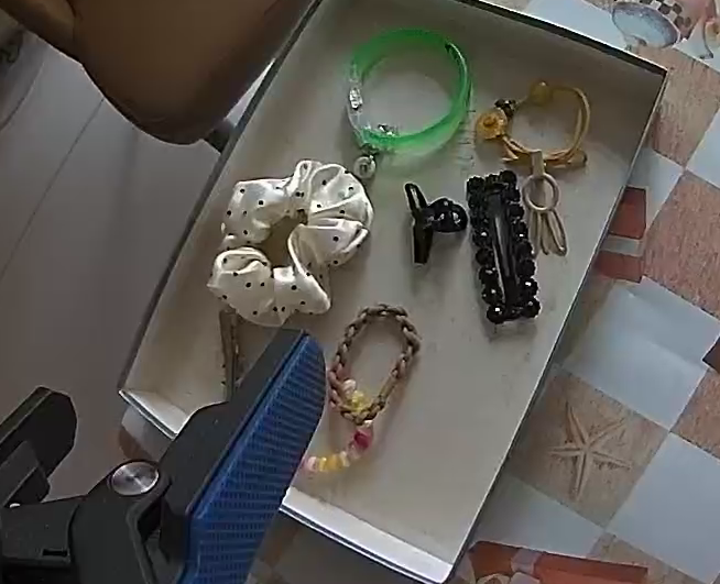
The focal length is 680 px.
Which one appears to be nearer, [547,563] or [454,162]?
[547,563]

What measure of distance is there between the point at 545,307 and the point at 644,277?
0.055 m

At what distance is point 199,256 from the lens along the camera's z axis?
394 millimetres

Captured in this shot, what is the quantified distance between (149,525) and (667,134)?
0.341 meters

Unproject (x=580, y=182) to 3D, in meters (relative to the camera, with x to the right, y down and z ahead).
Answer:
(0.118, -0.058, 0.347)

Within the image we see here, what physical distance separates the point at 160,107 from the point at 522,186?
39.2cm

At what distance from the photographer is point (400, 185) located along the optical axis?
1.238ft

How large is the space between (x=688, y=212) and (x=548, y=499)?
172 mm

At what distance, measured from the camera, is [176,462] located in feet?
0.329

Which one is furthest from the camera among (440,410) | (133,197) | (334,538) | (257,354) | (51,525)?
(133,197)

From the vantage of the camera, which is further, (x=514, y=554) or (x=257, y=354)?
(x=257, y=354)

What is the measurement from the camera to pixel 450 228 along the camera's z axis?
35.8 cm

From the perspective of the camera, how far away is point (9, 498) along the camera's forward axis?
13.5cm

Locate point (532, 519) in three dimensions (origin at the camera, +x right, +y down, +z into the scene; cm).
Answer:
(8.3, 12.2, 33.5)

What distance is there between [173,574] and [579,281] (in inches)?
11.65

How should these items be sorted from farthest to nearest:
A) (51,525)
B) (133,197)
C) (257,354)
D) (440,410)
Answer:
(133,197) → (257,354) → (440,410) → (51,525)

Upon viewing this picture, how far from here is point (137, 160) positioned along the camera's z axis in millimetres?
1160

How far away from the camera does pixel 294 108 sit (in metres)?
0.403

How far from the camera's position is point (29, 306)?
119.7 centimetres

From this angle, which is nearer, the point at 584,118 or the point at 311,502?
the point at 584,118

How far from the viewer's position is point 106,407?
111.4cm

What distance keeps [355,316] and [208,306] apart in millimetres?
94

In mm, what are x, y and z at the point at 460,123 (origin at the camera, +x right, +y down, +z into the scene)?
(56, -95, 371)
